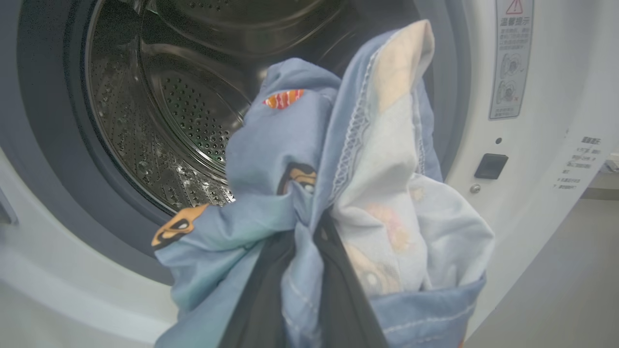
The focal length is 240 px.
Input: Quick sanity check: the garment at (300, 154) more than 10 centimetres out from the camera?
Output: no
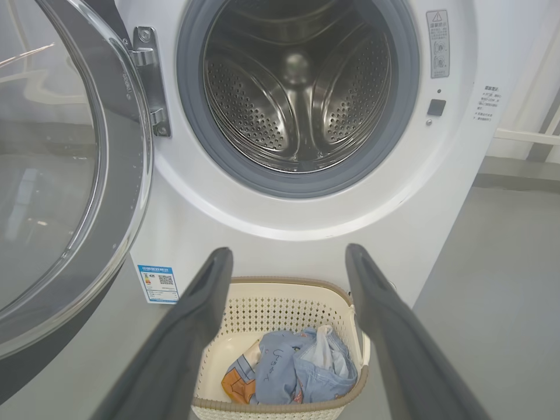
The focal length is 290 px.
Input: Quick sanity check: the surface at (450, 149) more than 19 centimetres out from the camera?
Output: yes
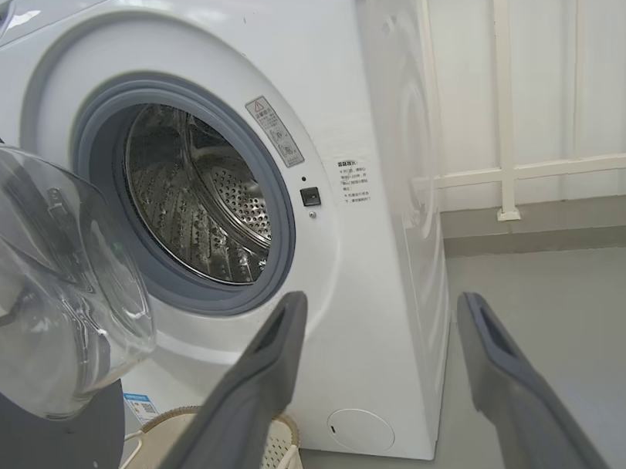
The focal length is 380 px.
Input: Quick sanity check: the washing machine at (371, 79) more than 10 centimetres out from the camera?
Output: yes
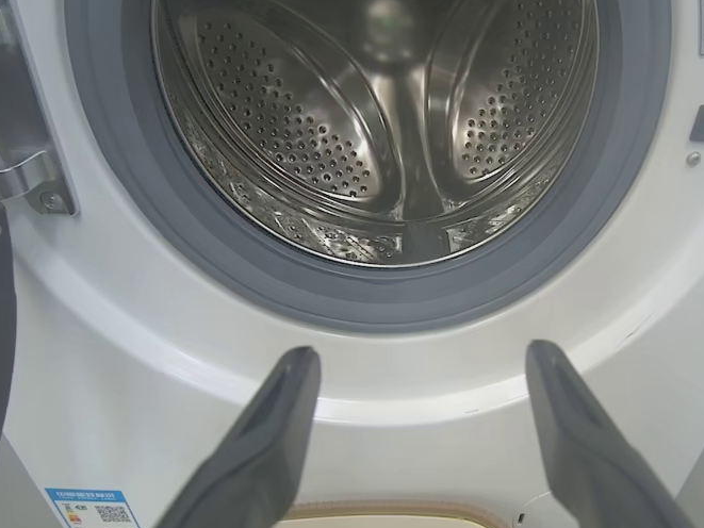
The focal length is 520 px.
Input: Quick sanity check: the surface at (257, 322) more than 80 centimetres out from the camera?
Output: no
